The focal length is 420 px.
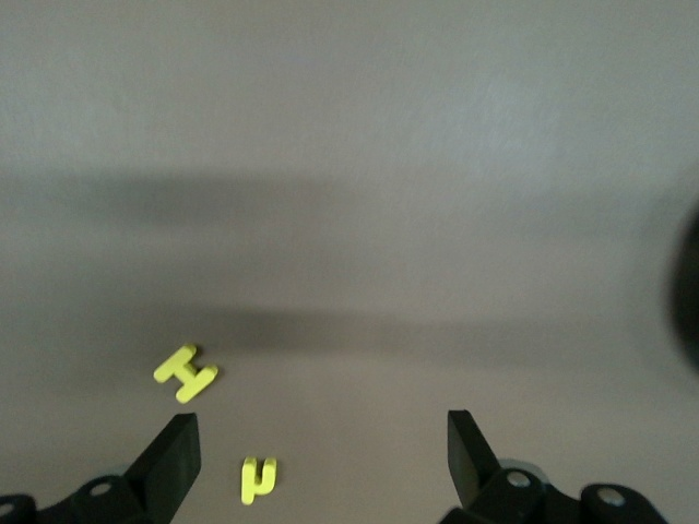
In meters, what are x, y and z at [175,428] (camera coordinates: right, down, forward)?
(-0.057, 0.053, 0.135)

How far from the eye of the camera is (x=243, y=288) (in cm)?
27.3

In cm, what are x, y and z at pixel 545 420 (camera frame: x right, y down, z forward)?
(14.0, 11.4, 30.4)

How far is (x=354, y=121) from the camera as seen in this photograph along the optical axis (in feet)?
0.830

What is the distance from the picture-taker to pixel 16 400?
0.284 metres

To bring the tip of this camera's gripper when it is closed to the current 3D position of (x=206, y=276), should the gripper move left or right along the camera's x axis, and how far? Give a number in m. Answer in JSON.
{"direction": "left", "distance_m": 0.082}

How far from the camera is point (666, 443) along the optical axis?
31.2 centimetres

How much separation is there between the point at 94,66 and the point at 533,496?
0.292 metres

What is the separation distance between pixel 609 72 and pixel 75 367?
0.389 metres

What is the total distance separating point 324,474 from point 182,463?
198 mm

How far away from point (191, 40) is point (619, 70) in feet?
0.834

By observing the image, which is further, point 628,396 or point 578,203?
point 628,396

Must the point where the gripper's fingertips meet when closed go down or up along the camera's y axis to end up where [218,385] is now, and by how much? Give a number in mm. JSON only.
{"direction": "down", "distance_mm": 24}

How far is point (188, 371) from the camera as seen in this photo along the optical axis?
275 millimetres

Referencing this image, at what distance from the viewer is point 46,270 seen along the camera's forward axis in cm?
26.5

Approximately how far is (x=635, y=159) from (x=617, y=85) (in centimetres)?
4.7

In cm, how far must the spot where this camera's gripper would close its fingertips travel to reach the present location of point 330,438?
15.1

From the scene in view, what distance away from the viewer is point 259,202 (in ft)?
0.856

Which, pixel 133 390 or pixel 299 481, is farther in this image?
pixel 299 481

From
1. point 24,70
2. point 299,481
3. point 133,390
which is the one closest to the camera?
point 24,70

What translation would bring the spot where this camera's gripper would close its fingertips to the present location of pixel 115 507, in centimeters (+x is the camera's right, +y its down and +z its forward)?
(-4.3, -0.4, -6.8)

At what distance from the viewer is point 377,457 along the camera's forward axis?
30.5 centimetres

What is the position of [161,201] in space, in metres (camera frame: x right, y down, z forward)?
(-0.117, -0.038, 0.259)

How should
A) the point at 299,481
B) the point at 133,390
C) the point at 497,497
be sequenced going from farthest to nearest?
the point at 299,481
the point at 133,390
the point at 497,497

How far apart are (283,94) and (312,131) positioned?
0.027 meters

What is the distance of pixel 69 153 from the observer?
0.822ft

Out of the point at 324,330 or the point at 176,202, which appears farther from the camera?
the point at 324,330
